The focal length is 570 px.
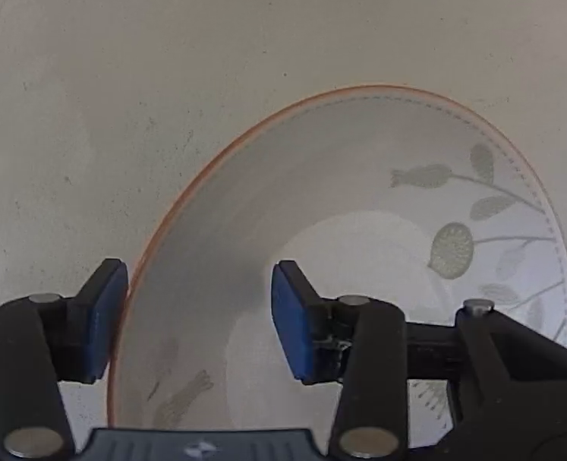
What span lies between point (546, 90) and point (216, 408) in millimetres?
252

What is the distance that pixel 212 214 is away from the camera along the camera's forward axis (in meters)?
0.180

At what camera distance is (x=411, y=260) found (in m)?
0.224

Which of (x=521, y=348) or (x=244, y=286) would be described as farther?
(x=244, y=286)

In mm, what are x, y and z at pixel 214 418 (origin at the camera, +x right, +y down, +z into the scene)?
(-22, 66, 193)

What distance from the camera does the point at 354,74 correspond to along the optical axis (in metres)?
0.256

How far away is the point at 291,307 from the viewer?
128mm

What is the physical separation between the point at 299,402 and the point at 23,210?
0.126 m

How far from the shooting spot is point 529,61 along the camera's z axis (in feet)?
0.992

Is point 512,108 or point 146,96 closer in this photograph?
point 146,96

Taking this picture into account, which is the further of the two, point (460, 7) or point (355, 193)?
point (460, 7)

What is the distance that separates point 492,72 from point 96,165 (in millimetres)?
211

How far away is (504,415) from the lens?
7.0 centimetres

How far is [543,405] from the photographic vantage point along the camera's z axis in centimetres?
7.1

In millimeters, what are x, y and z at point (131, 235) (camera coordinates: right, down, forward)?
(-57, 2, 212)

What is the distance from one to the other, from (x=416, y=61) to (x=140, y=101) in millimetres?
138

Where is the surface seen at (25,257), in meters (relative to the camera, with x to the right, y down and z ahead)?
(-0.094, 0.012, 0.196)

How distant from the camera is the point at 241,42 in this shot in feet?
0.777

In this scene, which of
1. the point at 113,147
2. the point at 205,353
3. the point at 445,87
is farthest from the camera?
the point at 445,87

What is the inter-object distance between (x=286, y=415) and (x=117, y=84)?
14.5 cm

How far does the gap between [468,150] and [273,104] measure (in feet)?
0.279

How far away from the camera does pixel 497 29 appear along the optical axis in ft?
0.971

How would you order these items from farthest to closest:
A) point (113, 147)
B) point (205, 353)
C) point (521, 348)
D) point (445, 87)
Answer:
point (445, 87) > point (113, 147) > point (205, 353) > point (521, 348)
